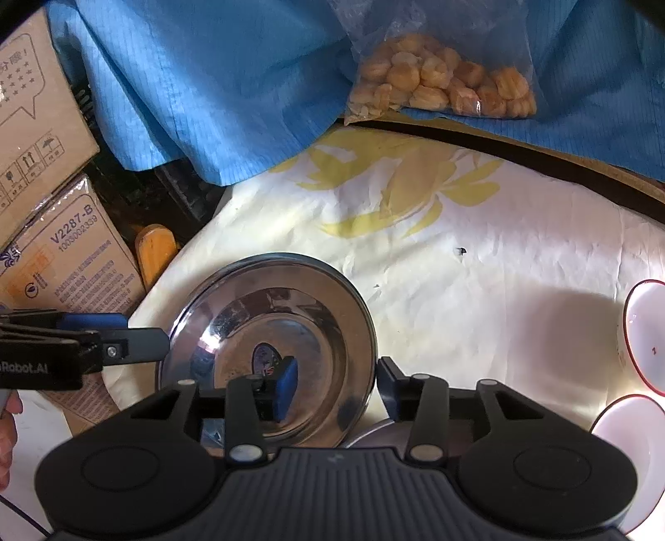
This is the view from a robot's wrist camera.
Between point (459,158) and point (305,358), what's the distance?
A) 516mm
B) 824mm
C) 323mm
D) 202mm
D) 202mm
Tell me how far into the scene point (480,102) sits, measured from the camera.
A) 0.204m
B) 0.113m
A) 0.204m
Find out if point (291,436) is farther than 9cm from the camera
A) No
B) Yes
B) Yes
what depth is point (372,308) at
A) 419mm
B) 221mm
B) 221mm
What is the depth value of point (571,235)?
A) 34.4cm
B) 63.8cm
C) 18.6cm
C) 18.6cm
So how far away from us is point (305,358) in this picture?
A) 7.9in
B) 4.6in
A) 7.9in
